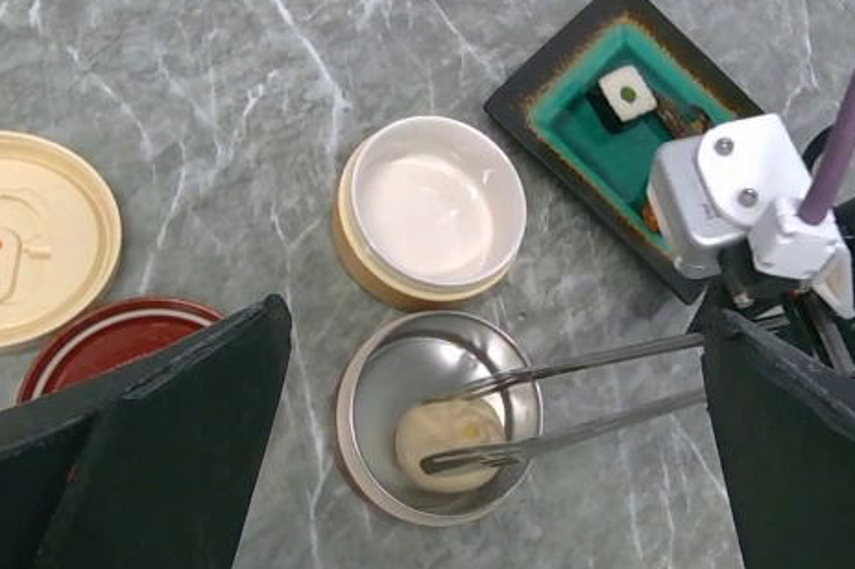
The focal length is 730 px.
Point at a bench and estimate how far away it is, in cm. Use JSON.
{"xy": [213, 10], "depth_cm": 47.2}
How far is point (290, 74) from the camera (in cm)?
47.9
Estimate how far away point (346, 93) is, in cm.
49.1
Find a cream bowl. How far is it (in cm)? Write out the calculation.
Location: (349, 233)
Edge pixels: (333, 212), (527, 212)
Apparent size = 527 - 333 = 194 px
True size ≈ 11.7 cm
Depth = focal length × true size / apparent size = 730 × 11.7 / 194 = 44.0 cm
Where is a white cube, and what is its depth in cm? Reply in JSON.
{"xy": [626, 95], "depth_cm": 55.1}
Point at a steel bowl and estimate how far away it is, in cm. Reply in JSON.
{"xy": [355, 425], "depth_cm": 39.7}
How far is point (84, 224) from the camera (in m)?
0.390
